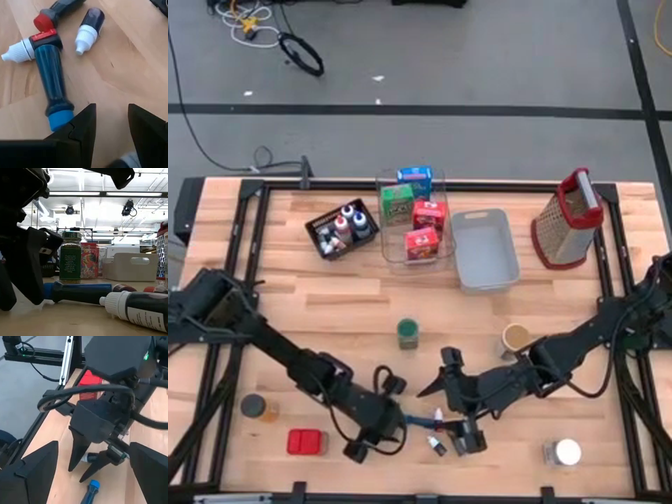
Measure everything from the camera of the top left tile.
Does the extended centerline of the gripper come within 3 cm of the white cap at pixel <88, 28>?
no
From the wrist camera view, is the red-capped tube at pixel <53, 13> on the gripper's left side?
yes
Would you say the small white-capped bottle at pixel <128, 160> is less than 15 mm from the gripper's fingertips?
no
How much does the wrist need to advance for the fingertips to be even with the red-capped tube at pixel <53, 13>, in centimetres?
4.8 cm
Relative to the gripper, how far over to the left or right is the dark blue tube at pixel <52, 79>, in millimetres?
left: 41 mm
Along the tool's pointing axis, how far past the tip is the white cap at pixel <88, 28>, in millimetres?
36 mm
